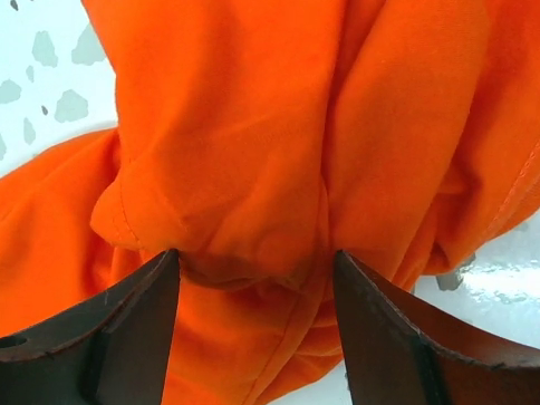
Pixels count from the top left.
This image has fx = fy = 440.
### need distance the spot at pixel (x=204, y=308) to the spot at pixel (x=205, y=300)
[millimeters] Answer in JSON.
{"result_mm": 3}

### Tell me how far it is between the spot at pixel (x=3, y=204) and the spot at pixel (x=171, y=164). [millimeters] Answer in JSON.
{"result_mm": 100}

### Which is farther out, the spot at pixel (x=357, y=36) or the spot at pixel (x=204, y=308)? Answer in JSON.
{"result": "spot at pixel (x=204, y=308)"}

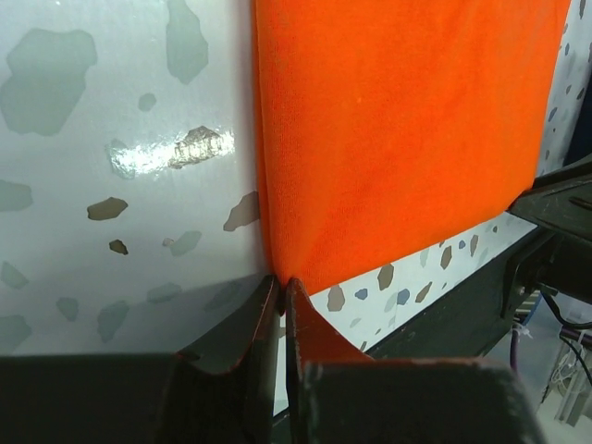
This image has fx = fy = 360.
### need distance the spot at pixel (x=3, y=245) to the spot at pixel (x=290, y=84)
[millimeters] Answer in JSON.
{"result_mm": 91}

### Tell me how far it is between the spot at pixel (x=144, y=272) and the spot at pixel (x=332, y=123). [millimeters] Answer in JSON.
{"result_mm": 82}

### Which is farther out, the spot at pixel (x=434, y=222) or the spot at pixel (x=290, y=84)? Answer in JSON.
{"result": "spot at pixel (x=434, y=222)"}

